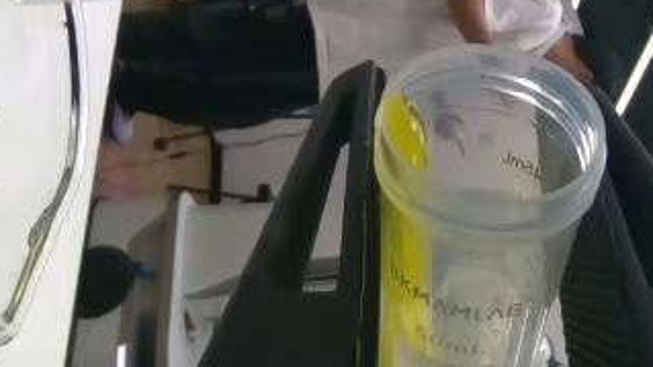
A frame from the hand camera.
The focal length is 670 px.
How much deeper does point (146,298) sit in the image than point (25,158)? Give it in m. Round it.
Answer:
1.6 meters
Point (150,267) is it farther from camera than point (48,353)? Write 1 for yes and 0 for no.
Answer:
1
How far does point (111,320) lie from the point of view of this shot? Give it in m. Round it.
Answer:
1.9 meters
Depth to point (119,322), please. Give it in m. Round it.
Answer:
1.9 meters
how far is it point (146,298) to point (111,320)
Give it in m. Round it.
Answer:
0.1 meters
Give me the depth of point (89,271). Give it in m. Round it.
Answer:
1.9 meters
How far is point (119,322) located from point (25,158)? Give it in m. Round it.
Answer:
1.7 meters
